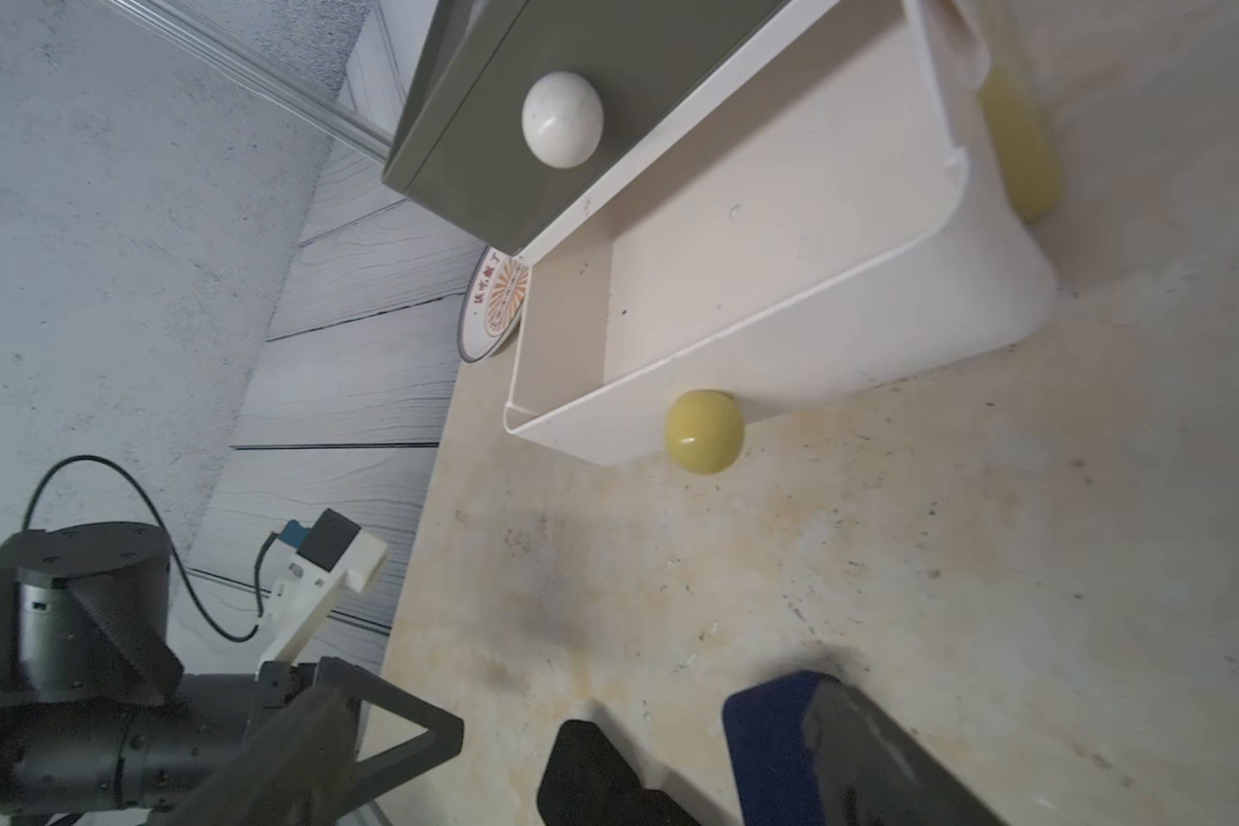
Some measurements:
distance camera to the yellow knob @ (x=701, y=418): 18.7cm
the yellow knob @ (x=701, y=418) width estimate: 2.6cm
